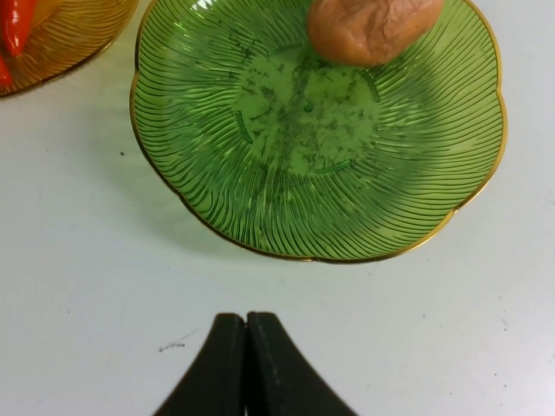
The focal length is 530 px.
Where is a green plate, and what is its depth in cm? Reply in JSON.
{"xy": [252, 187], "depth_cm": 37.1}
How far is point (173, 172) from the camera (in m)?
0.35
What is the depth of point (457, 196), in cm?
34.1
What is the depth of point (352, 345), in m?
0.35
